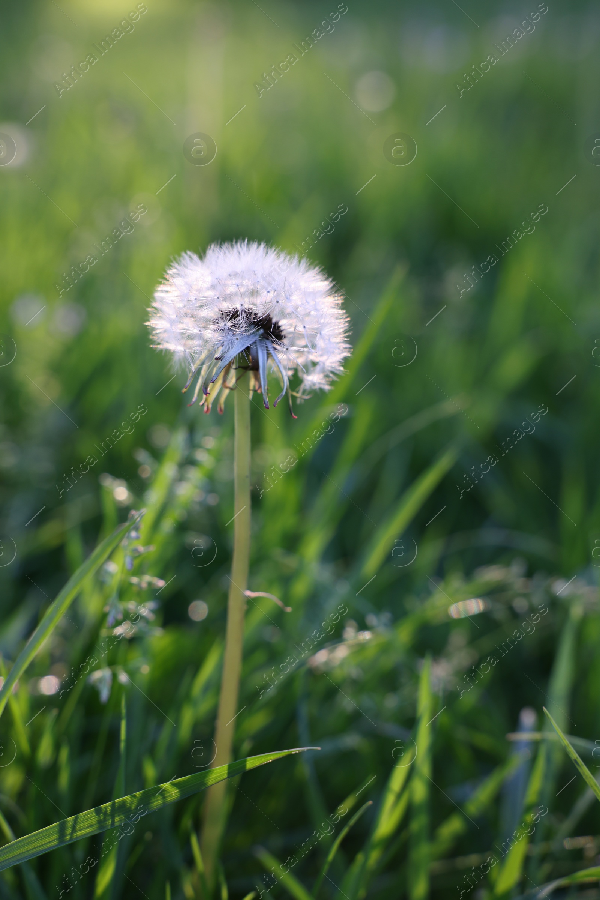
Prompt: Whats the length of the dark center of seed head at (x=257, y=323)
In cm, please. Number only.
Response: 1.3

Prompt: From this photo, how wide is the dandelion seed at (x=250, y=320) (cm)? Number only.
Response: 4.2

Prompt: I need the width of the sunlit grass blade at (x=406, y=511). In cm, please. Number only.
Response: 0.7

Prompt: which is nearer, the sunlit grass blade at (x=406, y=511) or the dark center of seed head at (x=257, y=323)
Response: dark center of seed head

